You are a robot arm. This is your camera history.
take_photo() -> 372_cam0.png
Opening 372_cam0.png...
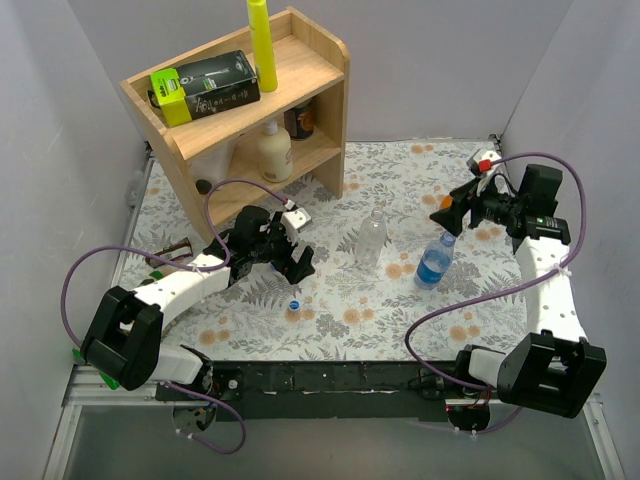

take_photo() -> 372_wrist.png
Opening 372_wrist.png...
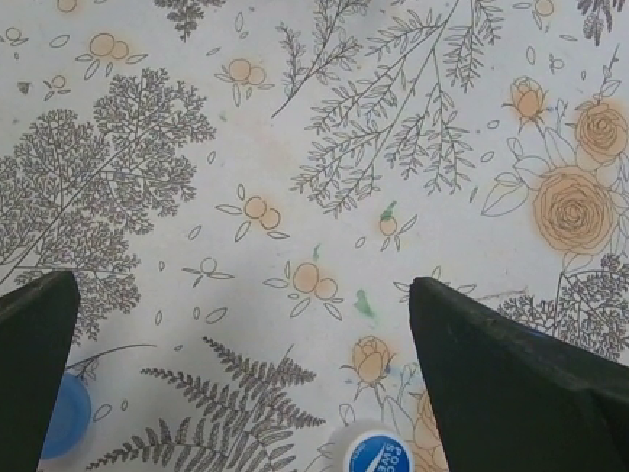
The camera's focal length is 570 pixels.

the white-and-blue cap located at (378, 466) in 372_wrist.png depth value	229mm.
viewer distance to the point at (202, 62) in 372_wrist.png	241mm.
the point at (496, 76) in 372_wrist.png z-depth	271mm.
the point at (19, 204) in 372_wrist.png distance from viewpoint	219mm.
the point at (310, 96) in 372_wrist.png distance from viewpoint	250mm.
